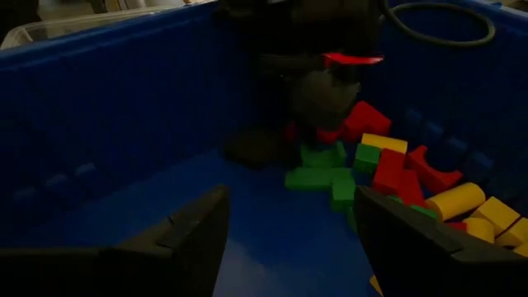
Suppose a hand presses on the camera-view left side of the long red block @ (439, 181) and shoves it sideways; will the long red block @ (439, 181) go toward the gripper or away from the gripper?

away from the gripper

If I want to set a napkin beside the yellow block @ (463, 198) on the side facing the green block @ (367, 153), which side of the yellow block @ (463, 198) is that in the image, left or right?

left

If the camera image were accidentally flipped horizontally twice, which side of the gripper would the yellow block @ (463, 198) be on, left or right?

right

